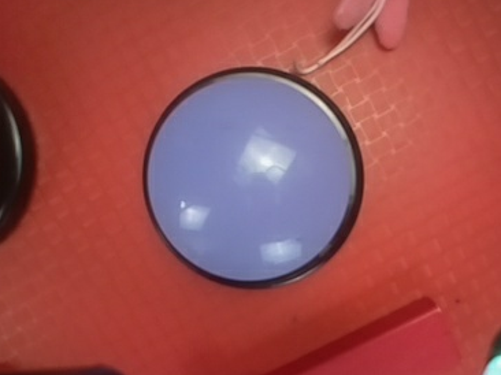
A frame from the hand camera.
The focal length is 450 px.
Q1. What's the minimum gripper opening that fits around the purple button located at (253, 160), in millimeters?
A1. roughly 73 mm

